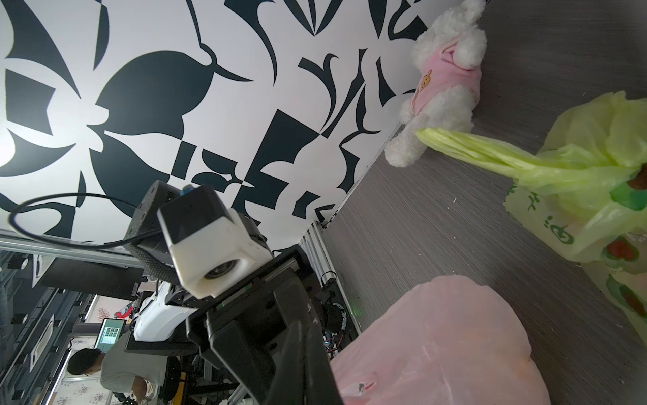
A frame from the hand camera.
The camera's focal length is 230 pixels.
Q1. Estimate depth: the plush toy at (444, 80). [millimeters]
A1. 411 millimeters

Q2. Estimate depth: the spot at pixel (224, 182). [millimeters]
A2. 624 millimeters

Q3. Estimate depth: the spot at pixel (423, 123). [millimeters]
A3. 446 millimeters

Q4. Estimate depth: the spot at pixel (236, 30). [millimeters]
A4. 441 millimeters

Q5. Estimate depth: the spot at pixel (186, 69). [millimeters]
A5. 455 millimeters

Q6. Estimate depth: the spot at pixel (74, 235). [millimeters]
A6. 587 millimeters

